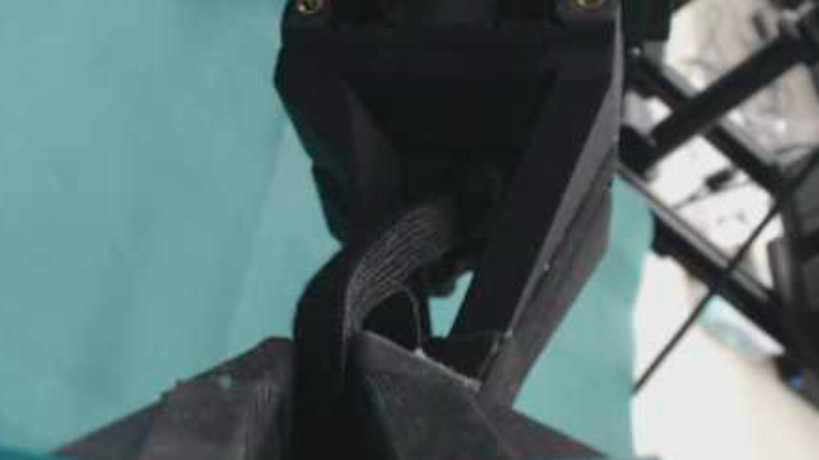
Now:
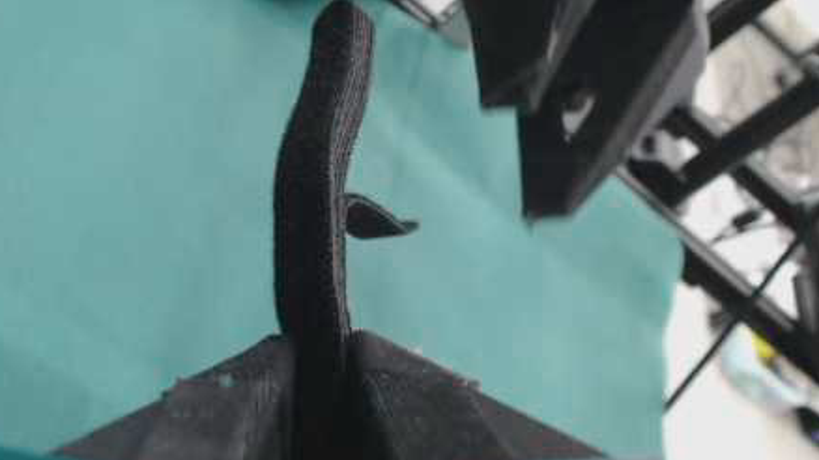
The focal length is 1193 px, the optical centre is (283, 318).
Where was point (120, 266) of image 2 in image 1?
[38, 272]
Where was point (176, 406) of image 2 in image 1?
on the gripper
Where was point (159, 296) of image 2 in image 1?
[82, 303]
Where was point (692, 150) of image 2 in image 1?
[663, 111]
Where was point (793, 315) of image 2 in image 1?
[768, 283]
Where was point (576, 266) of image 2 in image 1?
hidden
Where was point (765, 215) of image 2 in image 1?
[739, 175]
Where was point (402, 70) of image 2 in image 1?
hidden
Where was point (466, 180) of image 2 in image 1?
hidden
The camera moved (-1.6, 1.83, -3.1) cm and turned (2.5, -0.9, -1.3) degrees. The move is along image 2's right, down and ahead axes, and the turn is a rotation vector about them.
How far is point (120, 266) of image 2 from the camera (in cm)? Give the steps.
Same point in image 1: (38, 272)
Lens distortion: small
Without the rotation = (38, 272) rotated by (-2.5, 0.9, 1.3) degrees = (58, 319)
Shift in x = 58 − 120 = -62 px
Pixels from centre = 58 − 283 = -225 px
Depth = (focal length × move right − pixels from centre × move ahead) / shift = (1193 × (-1.6) − (-225) × (-3.1)) / (-62) = (-1908.8 − 697.5) / (-62) = -2606.3 / (-62) = 42.0 cm
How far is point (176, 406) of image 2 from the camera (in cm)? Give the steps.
Same point in image 1: it moves with the camera, so can't triangulate
Depth by eye ≈ 11.4 cm
